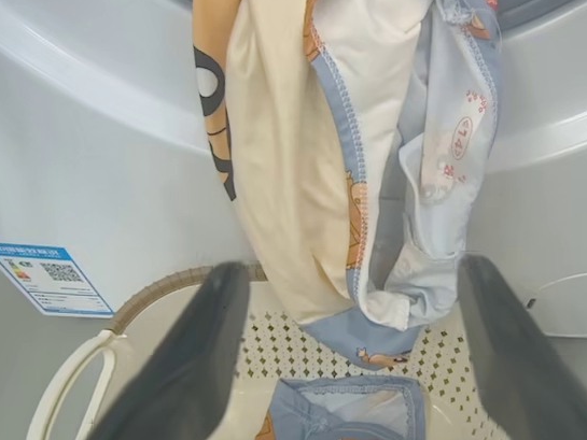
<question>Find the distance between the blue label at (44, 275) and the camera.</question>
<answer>17.9 inches, roughly.</answer>
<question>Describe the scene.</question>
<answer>Cream and blue printed fabric hangs down in front of a shiny white appliance, over a cream basket with more blue fabric in it. A blue and white sticker is on the appliance at the left. Two dark, blurry gripper fingers reach in from the bottom.</answer>
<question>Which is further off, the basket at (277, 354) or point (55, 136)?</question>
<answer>The basket at (277, 354) is the farther one.</answer>
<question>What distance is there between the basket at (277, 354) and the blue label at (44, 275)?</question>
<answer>Close to 7.7 inches.</answer>
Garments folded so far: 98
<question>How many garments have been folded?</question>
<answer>So far, 98 garments have been folded.</answer>
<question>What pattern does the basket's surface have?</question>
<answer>Small, regularly spaced holes</answer>
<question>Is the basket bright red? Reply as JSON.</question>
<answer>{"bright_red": false, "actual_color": "cream"}</answer>
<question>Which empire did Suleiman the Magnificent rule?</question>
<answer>Suleiman the Magnificent ruled the Ottoman Empire.</answer>
